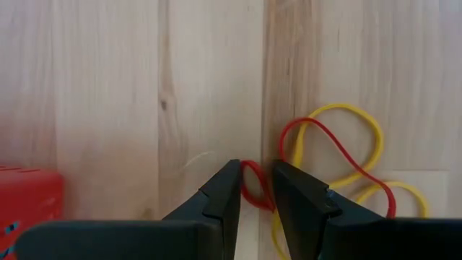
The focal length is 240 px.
Left/right offset of the red basket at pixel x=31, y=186 with respect to the end effector (millimetres)? -> left: 87 mm
